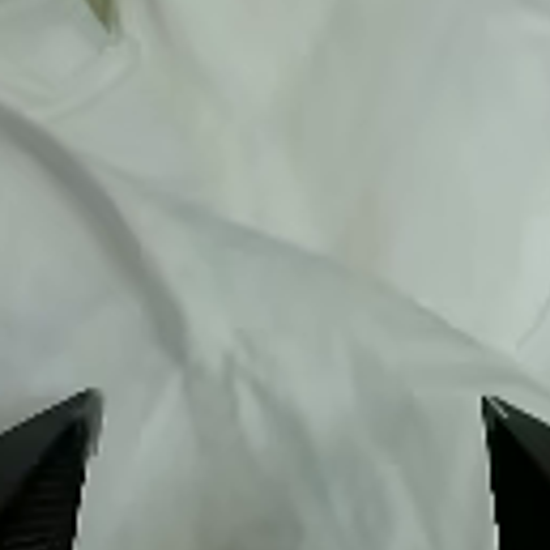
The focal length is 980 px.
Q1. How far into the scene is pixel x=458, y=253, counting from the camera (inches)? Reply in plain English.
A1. Around 13.2 inches.

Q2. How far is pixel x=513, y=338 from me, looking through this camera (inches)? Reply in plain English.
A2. Its depth is about 13.6 inches.

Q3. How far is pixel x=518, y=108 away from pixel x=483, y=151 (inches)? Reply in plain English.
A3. approx 0.8 inches

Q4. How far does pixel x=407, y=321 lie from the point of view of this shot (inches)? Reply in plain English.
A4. Around 12.3 inches.

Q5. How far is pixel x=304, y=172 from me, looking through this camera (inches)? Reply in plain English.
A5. 12.4 inches or so.

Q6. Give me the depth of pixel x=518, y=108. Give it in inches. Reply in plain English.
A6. Its depth is about 13.2 inches.

